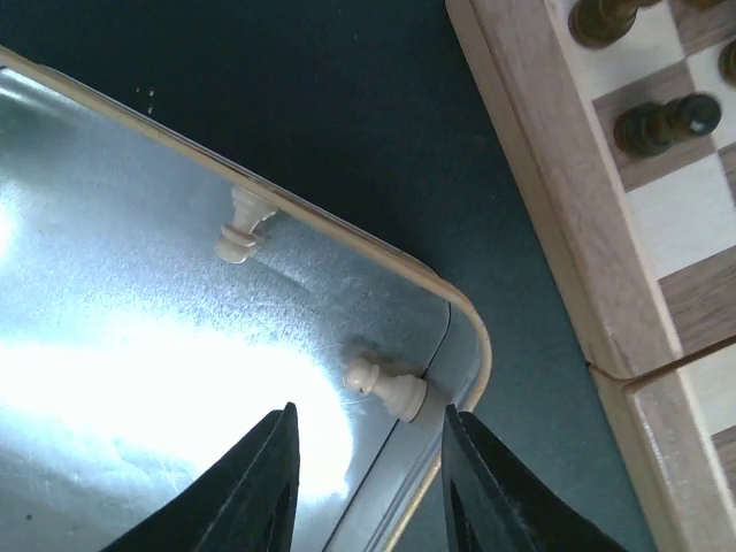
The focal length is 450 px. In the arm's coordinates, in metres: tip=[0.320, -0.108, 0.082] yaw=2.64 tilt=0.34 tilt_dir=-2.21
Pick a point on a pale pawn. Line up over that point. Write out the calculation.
Pale pawn: pixel (385, 388)
Where the gripper would land: (364, 348)
Gap right in the picture ≈ 0.008 m
Gap up in the picture ≈ -0.012 m
Picture right, in the arm's axes = (cos(yaw), sin(yaw)) = (cos(2.64), sin(2.64)) = (-0.877, 0.481)
Picture up, in the arm's axes = (-sin(yaw), cos(yaw)) = (-0.481, -0.877)
Move = gap right × picture right + gap up × picture up = 0.008 × (-0.877, 0.481) + (-0.012) × (-0.481, -0.877) = (-0.001, 0.014) m
Target = tip + move = (0.320, -0.108) + (-0.001, 0.014) = (0.319, -0.094) m
Distance to move = √((-0.001)² + 0.014²) = 0.014 m
Lined up before moving (within 0.02 m)? 0.014 < 0.02, so yes
